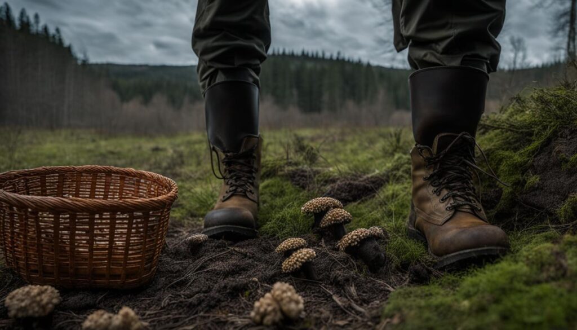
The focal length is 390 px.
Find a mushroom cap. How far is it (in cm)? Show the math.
Location: (31, 301)
Edges: (5, 306), (59, 297)
Apparent size = sqrt((59 - 5)**2 + (306 - 297)**2) = 55 px
Real size ~ 6.4 cm
Distance = focal length * real size / apparent size = 390 * 6.4 / 55 = 45.4 cm
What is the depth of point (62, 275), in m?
0.55
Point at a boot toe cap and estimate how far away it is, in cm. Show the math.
Location: (471, 240)
Edges: (431, 246), (506, 234)
Apparent size = sqrt((506 - 431)**2 + (246 - 234)**2) = 76 px
Real size ~ 10.2 cm
Distance = focal length * real size / apparent size = 390 * 10.2 / 76 = 52.3 cm
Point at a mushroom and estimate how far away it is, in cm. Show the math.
Location: (278, 305)
Edges: (250, 317), (299, 295)
Apparent size = sqrt((299 - 250)**2 + (317 - 295)**2) = 54 px
Real size ~ 6.0 cm
Distance = focal length * real size / apparent size = 390 * 6.0 / 54 = 43.3 cm
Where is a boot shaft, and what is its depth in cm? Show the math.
Location: (447, 101)
Edges: (412, 125), (485, 73)
Apparent size = sqrt((485 - 412)**2 + (125 - 73)**2) = 90 px
Real size ~ 13.7 cm
Distance = focal length * real size / apparent size = 390 * 13.7 / 90 = 59.4 cm
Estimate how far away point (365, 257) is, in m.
0.58
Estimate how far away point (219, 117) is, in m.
0.79
